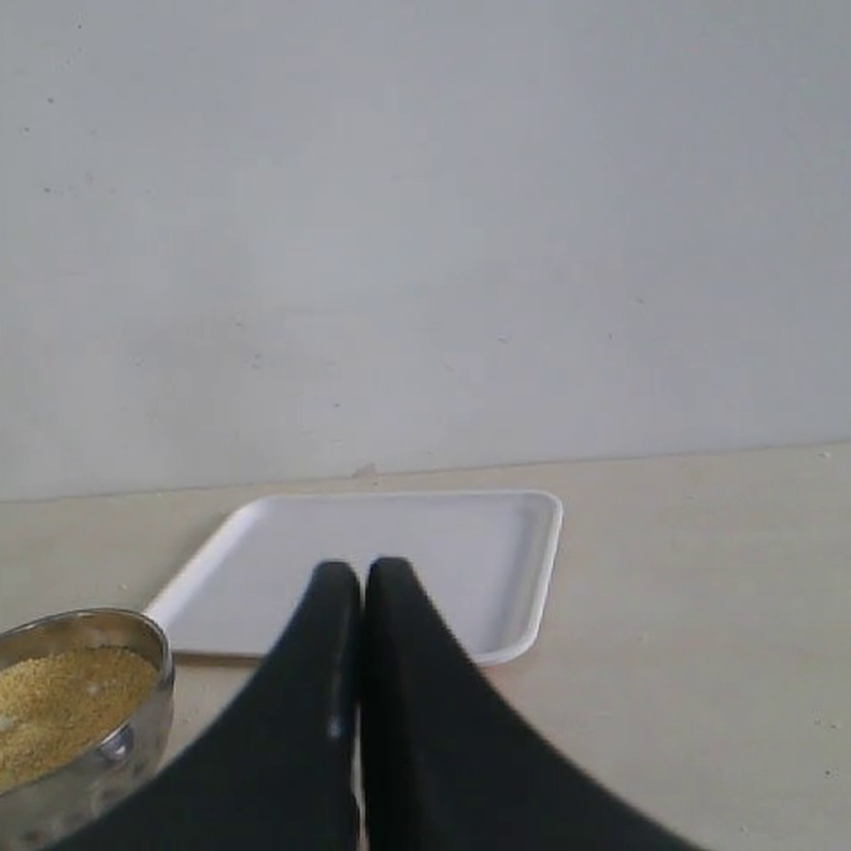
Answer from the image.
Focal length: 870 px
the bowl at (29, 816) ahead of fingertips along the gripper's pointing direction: 18.7 centimetres.
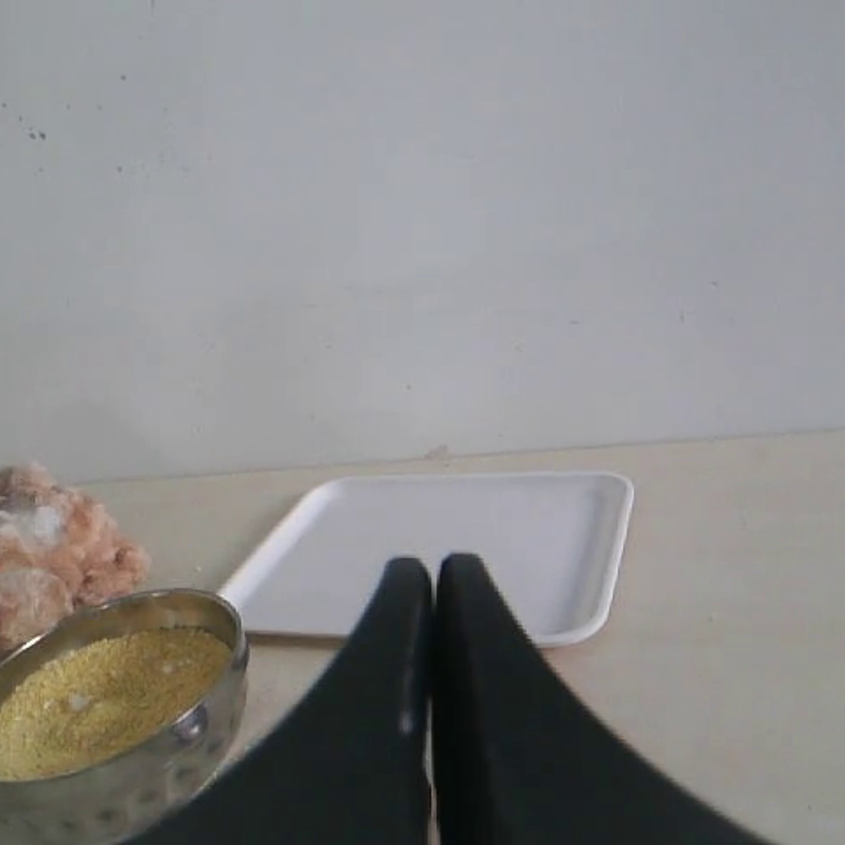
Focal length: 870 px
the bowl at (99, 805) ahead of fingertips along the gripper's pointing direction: 19.1 centimetres.
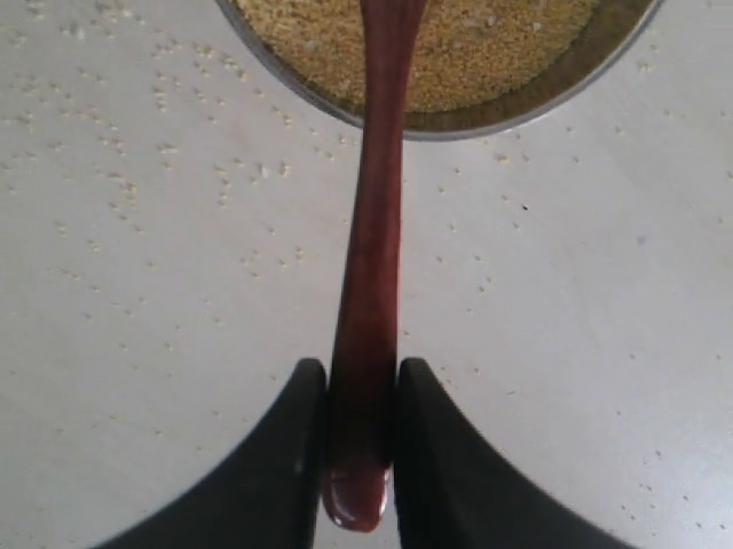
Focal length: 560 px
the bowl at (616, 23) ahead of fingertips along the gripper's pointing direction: 7.8 centimetres.
